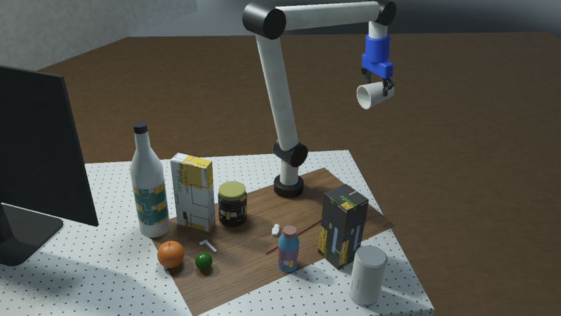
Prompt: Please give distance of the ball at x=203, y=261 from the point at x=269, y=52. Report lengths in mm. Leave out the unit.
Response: 493

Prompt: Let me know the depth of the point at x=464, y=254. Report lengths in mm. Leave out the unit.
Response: 2357

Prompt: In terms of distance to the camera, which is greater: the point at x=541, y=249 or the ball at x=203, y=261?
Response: point at x=541, y=249

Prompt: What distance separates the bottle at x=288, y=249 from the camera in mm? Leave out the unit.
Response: 996

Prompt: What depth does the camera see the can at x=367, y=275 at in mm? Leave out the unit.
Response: 908

